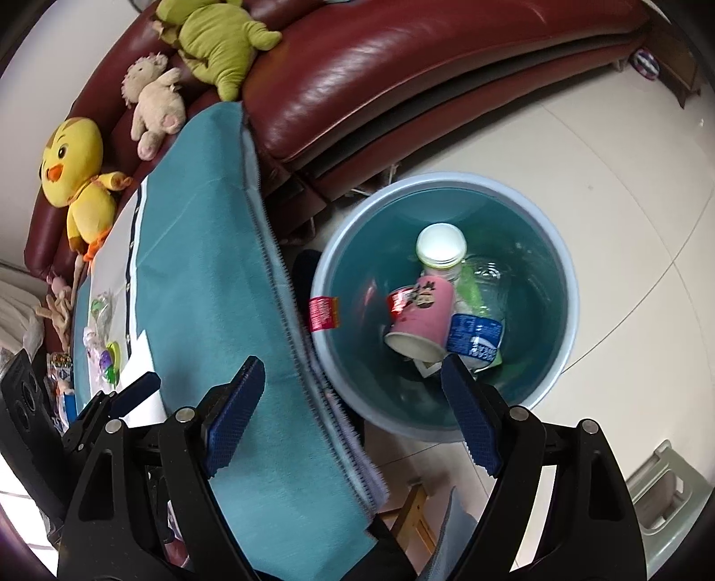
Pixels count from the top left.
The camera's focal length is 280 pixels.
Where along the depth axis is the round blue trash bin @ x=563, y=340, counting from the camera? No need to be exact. About 0.16m.
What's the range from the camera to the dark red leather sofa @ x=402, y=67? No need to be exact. Approximately 0.37m.
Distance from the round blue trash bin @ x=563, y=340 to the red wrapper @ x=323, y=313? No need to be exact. Looks like 0.21m.
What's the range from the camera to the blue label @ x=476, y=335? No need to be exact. About 0.27m.
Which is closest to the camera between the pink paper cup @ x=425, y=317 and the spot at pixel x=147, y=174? The nearer one is the pink paper cup @ x=425, y=317.
